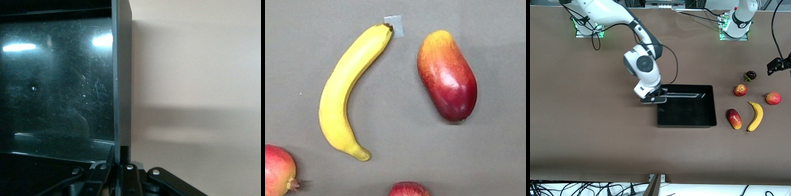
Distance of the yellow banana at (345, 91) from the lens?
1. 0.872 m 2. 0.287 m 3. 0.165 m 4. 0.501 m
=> 4
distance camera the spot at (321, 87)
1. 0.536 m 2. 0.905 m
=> 1
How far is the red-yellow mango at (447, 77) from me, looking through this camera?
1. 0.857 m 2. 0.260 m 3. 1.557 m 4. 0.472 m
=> 4
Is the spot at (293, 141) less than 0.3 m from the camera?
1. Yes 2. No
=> 2
